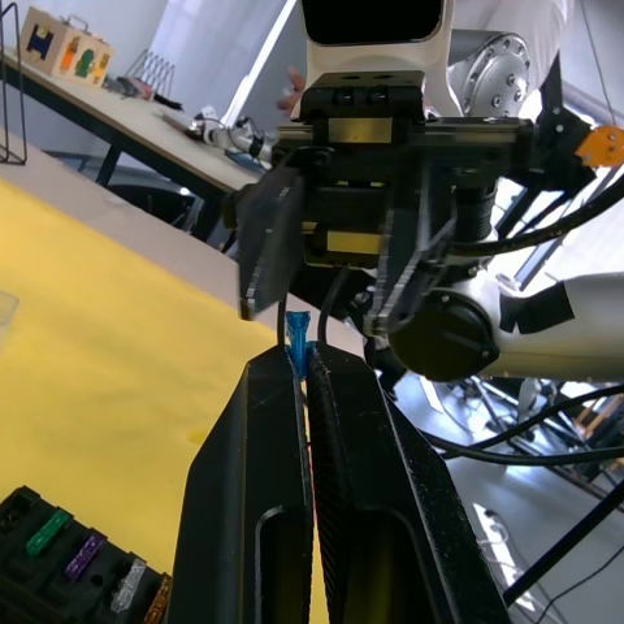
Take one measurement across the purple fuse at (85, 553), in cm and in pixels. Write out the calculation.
Real span ≈ 1.9 cm
Edges: (68, 578), (100, 535)
Span in pixels = √((100 - 68)² + (578 - 535)²) = 54 px
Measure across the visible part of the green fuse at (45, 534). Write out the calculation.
Real span ≈ 2.0 cm
Edges: (28, 553), (65, 513)
Span in pixels = √((65 - 28)² + (553 - 513)²) = 54 px
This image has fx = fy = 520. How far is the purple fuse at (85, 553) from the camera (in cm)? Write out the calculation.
Depth = focal length · real span / span in pixels = 520 · 1.9 / 54 = 18.3 cm
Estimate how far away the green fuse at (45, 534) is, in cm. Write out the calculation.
Depth = focal length · real span / span in pixels = 520 · 2.0 / 54 = 19.3 cm
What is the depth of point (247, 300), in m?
0.121
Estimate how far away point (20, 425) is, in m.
0.259
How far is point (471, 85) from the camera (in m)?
0.245
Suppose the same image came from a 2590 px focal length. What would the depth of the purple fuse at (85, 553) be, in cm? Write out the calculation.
Depth = focal length · real span / span in pixels = 2590 · 1.9 / 54 = 91.1 cm
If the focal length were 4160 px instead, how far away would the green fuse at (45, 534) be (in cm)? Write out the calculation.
Depth = focal length · real span / span in pixels = 4160 · 2.0 / 54 = 154.1 cm
